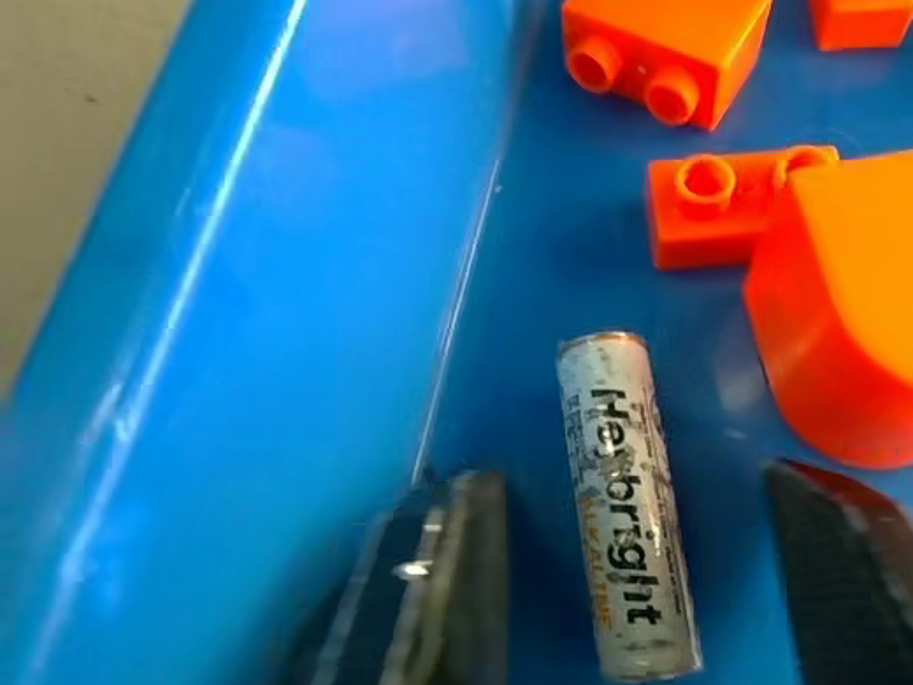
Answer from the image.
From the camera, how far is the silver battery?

around 9.1 centimeters

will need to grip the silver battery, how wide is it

around 1.3 centimeters

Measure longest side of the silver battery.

around 4.6 centimeters

